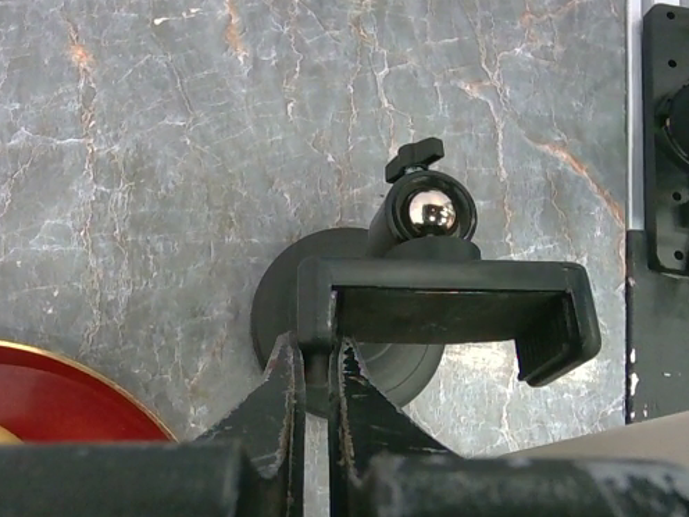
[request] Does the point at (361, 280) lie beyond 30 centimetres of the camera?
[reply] no
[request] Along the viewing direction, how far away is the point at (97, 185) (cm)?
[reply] about 32.8 centimetres
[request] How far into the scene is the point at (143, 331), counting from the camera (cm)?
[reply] about 30.6 centimetres
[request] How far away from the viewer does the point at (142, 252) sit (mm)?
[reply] about 319 millimetres
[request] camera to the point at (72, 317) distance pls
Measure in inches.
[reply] about 12.0 inches
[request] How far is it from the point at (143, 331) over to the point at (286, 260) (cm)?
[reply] about 9.1 centimetres
